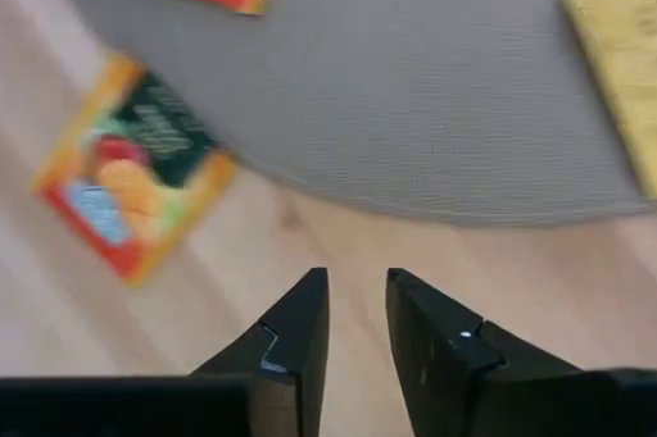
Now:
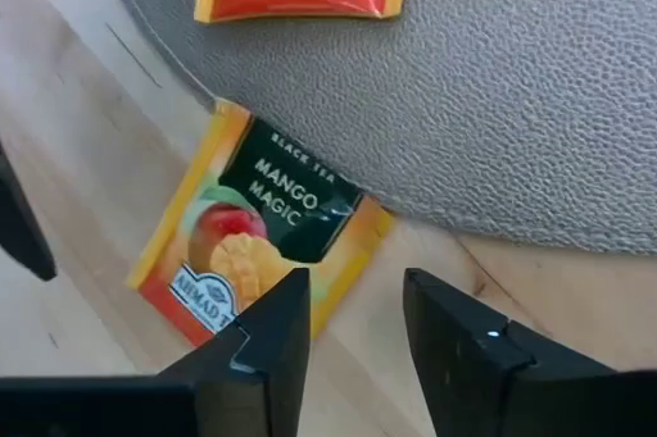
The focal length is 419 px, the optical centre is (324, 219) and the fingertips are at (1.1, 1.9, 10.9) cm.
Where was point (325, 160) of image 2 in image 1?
[190, 112]
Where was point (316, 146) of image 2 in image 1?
[184, 100]
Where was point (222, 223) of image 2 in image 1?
[110, 149]
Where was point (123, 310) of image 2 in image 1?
[23, 207]
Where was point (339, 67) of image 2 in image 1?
[209, 43]
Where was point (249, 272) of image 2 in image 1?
[130, 190]
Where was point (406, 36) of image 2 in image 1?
[263, 32]
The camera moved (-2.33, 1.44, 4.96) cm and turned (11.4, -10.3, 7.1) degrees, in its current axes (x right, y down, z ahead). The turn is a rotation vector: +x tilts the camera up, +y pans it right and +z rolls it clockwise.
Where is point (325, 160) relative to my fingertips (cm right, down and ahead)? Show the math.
Same point in image 1: (190, 112)
Lens distortion: small
Corrected for the turn = (190, 112) rotated by (-11.4, 10.3, -7.1) degrees = (265, 212)
Disparity in x = 265 - 325 = -60 px
Pixels from centre = 265 - 324 = -59 px
Depth = (focal length * move right - pixels from centre * move ahead) / disparity = (419 * (-2.33) - (-59) * 4.96) / (-60) = (-976.27 - (-292.64)) / (-60) = -683.63 / (-60) = 11.4 cm
Right of the camera = (x - centre x) * depth / focal length = (325 - 324) * 11.4 / 419 = 0.0 cm
Down from the camera = (y - centre y) * depth / focal length = (160 - 219) * 11.4 / 419 = -1.6 cm
Offset = (right, down, depth) - fingertips = (0.0, -1.6, 11.4) - (1.1, 1.9, 10.9) = (-1.1, -3.5, 0.5) cm
Between the fingers? no
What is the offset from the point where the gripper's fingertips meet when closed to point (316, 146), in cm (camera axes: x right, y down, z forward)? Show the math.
Same point in image 1: (184, 100)
Lens distortion: small
Corrected for the turn = (184, 100) rotated by (-11.4, 10.3, -7.1) degrees = (259, 202)
Disparity in x = 259 - 316 = -57 px
Pixels from centre = 259 - 324 = -65 px
Depth = (focal length * move right - pixels from centre * move ahead) / disparity = (419 * (-2.33) - (-65) * 4.96) / (-57) = (-976.27 - (-322.4)) / (-57) = -653.87 / (-57) = 11.5 cm
Right of the camera = (x - centre x) * depth / focal length = (316 - 324) * 11.5 / 419 = -0.2 cm
Down from the camera = (y - centre y) * depth / focal length = (146 - 219) * 11.5 / 419 = -2.0 cm
Offset = (right, down, depth) - fingertips = (-0.2, -2.0, 11.5) - (1.1, 1.9, 10.9) = (-1.3, -3.9, 0.6) cm
Between the fingers? no
